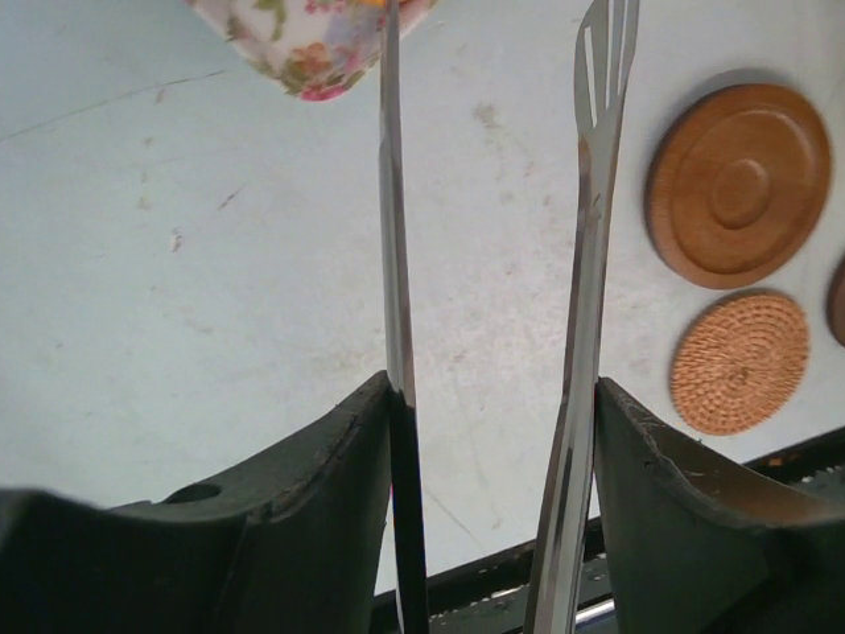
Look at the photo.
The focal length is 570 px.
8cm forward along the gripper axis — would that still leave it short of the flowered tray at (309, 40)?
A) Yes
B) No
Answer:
A
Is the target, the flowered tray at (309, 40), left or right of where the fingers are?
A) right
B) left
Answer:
B
